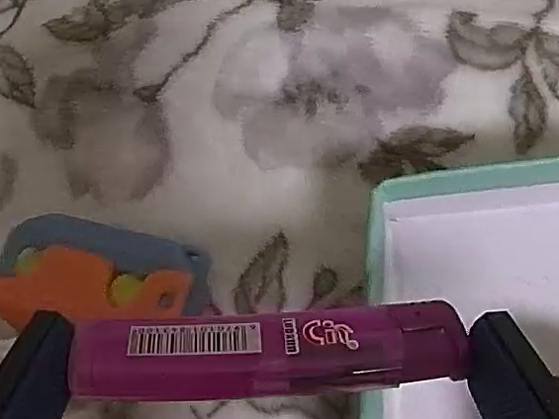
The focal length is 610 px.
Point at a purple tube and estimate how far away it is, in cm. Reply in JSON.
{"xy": [305, 352], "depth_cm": 11.0}
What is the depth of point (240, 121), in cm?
20.1
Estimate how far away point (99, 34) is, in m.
0.23
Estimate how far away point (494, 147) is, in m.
0.18
